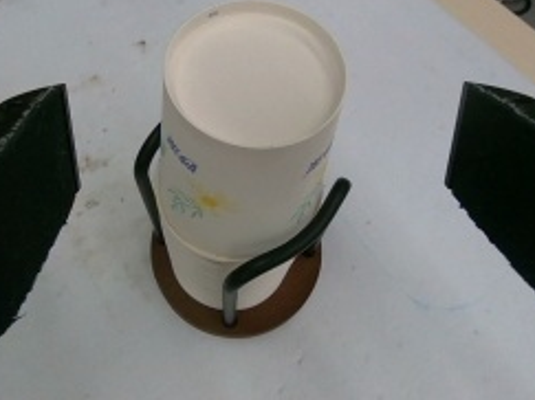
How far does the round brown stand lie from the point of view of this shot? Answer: 0.278m.
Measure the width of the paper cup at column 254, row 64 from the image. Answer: 0.053m.
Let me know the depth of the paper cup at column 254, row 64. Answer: 0.151m.
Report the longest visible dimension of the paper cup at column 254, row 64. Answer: 0.095m.
